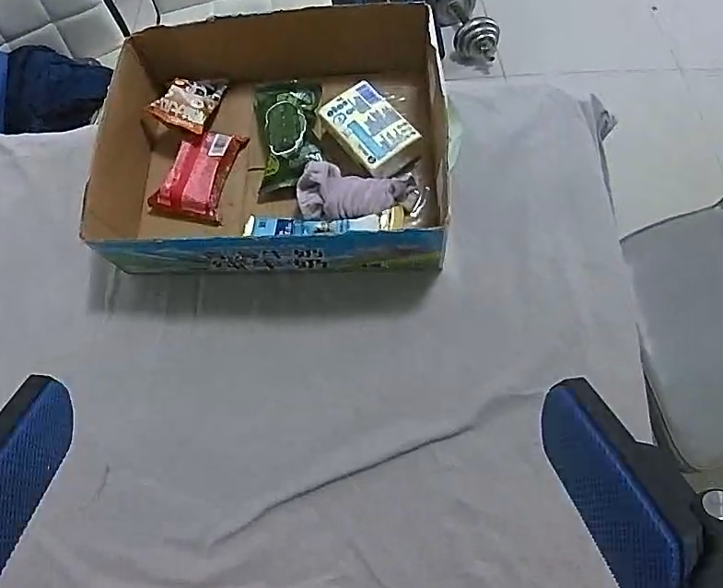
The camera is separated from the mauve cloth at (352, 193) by 51.6 cm.
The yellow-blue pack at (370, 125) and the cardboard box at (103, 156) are 26.6 cm apart.
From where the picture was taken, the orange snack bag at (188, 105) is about 55.9 cm away.
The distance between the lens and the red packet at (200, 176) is 55.6 cm.
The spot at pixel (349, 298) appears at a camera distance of 52.7 cm.
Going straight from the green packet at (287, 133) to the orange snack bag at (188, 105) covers 11.5 cm.
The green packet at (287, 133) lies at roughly 55.4 cm from the camera.
